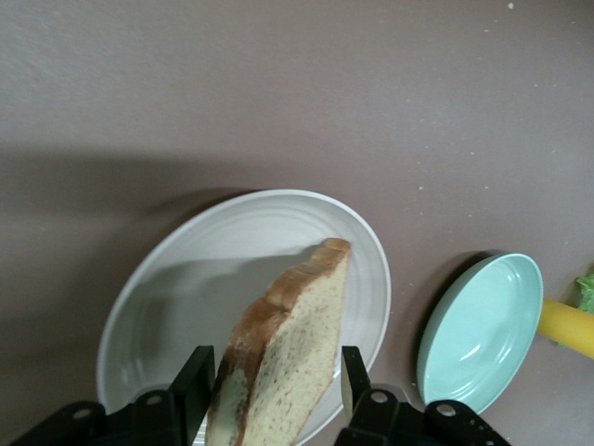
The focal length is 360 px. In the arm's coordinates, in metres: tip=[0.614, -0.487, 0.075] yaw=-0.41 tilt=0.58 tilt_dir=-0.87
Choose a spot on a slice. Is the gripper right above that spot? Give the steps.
Slice: at (275, 373)
Spot straight below the gripper: (277, 363)
Offset right in the picture ≈ -0.003 m
Offset up in the picture ≈ -0.001 m
Picture right, in the arm's axes = (cos(yaw), sin(yaw)) = (cos(-0.41), sin(-0.41)) = (0.917, -0.399)
Picture up, in the arm's axes = (-sin(yaw), cos(yaw)) = (0.399, 0.917)
Move = offset right * picture right + offset up * picture up = -0.003 * (0.917, -0.399) + (-0.001) * (0.399, 0.917) = (-0.003, 0.000) m
Goal = tip + move = (0.614, -0.487) + (-0.003, 0.000) = (0.611, -0.487) m
Length of the move = sqrt((-0.003)^2 + 0.000^2) = 0.003 m
Lined up (within 0.02 m)? 0.003 < 0.02, so yes
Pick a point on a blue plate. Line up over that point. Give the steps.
Blue plate: at (481, 327)
Spot straight below the gripper: (277, 363)
Offset right in the picture ≈ 0.298 m
Offset up in the picture ≈ -0.136 m (as if seen from straight overhead; perspective puts the point's pixel above the landing spot)
Picture right, in the arm's axes = (cos(yaw), sin(yaw)) = (cos(-0.41), sin(-0.41)) = (0.917, -0.399)
Picture up, in the arm's axes = (-sin(yaw), cos(yaw)) = (0.399, 0.917)
Move = offset right * picture right + offset up * picture up = 0.298 * (0.917, -0.399) + (-0.136) * (0.399, 0.917) = (0.219, -0.244) m
Goal = tip + move = (0.614, -0.487) + (0.219, -0.244) = (0.833, -0.731) m
Length of the move = sqrt(0.219^2 + (-0.244)^2) = 0.328 m
Lined up to begin with (within 0.02 m)? 0.328 >= 0.02, so no
